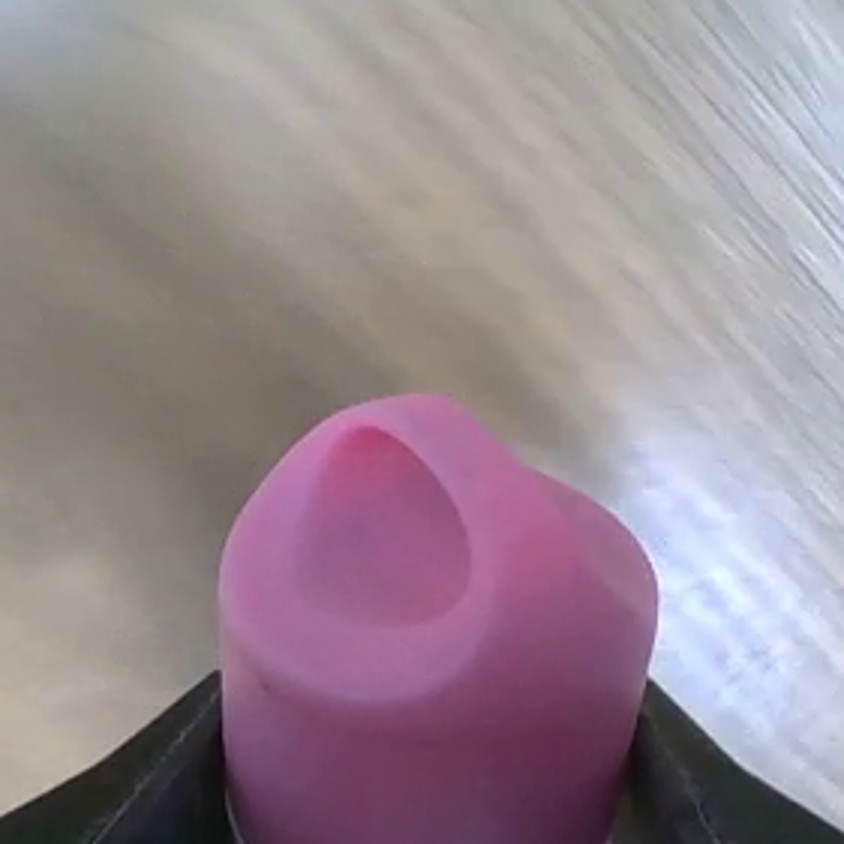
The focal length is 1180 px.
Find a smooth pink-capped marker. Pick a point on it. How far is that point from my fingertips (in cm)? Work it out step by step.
Where the fingertips would meet: pixel (431, 700), depth ≈ 14.9 cm
Smooth pink-capped marker: pixel (437, 614), depth ≈ 11.6 cm
Forward = object depth - fingertip depth = 11.6 - 14.9 = -3.3 cm
Right of the fingertips ≈ 0.2 cm
Down from the fingertips ≈ -1.3 cm
Total distance = sqrt(forward^2 + right^2 + down^2) = sqrt((-3.3)^2 + 0.2^2 + (-1.3)^2) = 3.6 cm
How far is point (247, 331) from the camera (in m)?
0.182
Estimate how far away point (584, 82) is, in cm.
16.9
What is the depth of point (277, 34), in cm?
16.6
